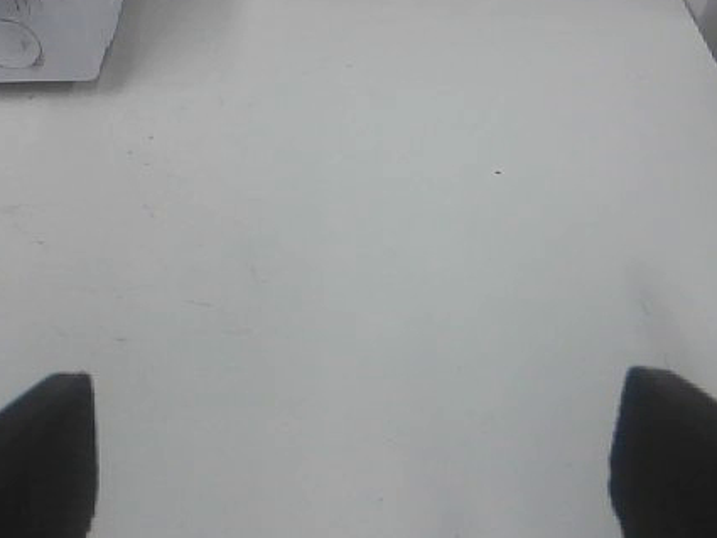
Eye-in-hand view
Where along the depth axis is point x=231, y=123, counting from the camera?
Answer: 51.6 centimetres
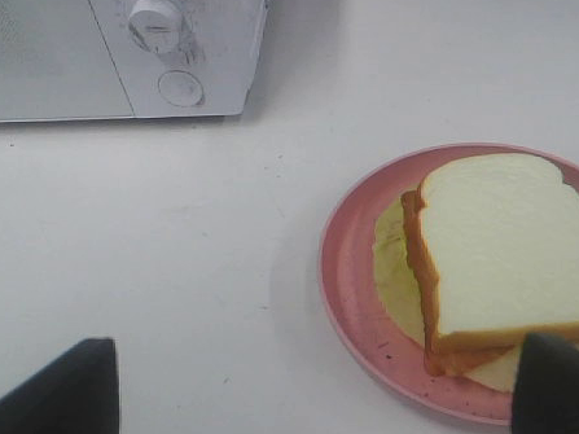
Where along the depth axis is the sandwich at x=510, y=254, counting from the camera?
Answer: 36.6 centimetres
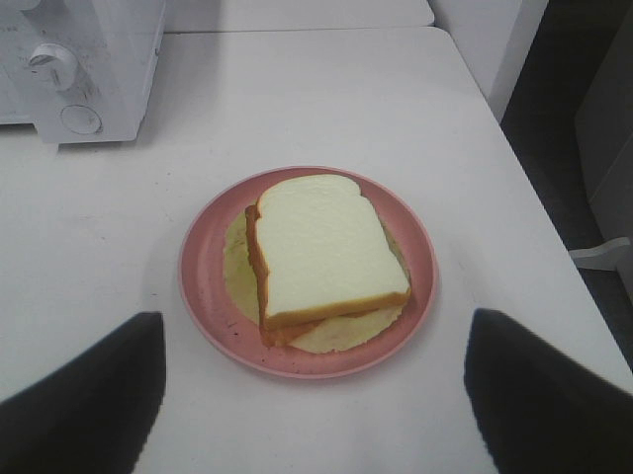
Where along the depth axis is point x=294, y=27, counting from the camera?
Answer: 69.4 centimetres
